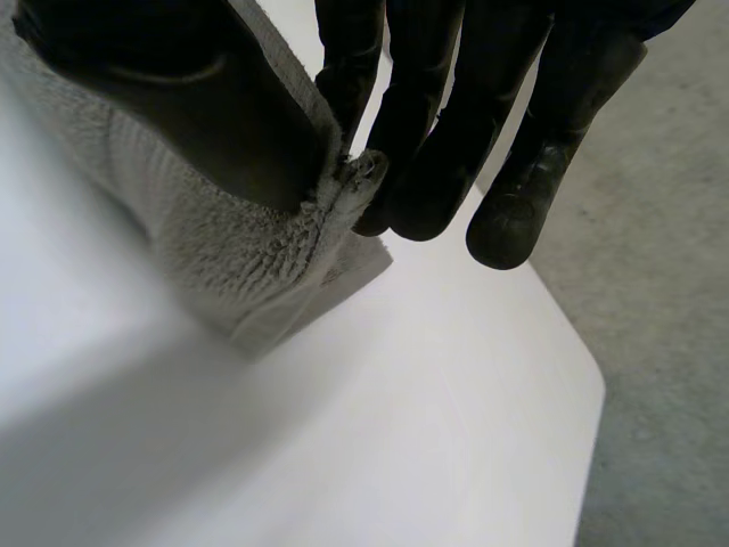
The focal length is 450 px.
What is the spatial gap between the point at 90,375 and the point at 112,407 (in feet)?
0.060

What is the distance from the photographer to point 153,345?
0.235 meters

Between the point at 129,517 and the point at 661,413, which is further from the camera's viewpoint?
the point at 661,413

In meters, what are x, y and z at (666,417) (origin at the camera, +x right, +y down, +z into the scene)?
(0.460, 0.222, 0.666)

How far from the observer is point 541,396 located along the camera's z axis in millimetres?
515

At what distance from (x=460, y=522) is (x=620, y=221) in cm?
48.9

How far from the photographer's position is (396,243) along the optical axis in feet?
1.488

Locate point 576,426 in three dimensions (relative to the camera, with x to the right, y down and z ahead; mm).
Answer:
(264, 192, 544)

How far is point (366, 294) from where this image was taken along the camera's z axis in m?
0.376

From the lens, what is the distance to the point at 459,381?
408 mm

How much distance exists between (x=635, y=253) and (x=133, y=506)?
2.178 ft

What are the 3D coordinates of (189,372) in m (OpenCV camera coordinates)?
(-0.092, 0.055, 0.241)

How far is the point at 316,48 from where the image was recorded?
22.06 inches

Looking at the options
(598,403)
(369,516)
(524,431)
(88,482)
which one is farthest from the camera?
(598,403)

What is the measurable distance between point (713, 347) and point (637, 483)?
0.267m

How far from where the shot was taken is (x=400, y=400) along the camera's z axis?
342 millimetres

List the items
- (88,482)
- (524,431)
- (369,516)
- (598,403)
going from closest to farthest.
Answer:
(88,482) → (369,516) → (524,431) → (598,403)

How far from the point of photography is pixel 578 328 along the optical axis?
2.300ft

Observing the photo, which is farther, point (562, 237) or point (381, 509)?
point (562, 237)

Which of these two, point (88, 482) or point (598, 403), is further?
point (598, 403)

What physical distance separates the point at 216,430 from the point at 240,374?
0.034 meters

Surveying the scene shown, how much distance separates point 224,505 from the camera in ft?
0.739

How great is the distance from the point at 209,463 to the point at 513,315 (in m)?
0.432
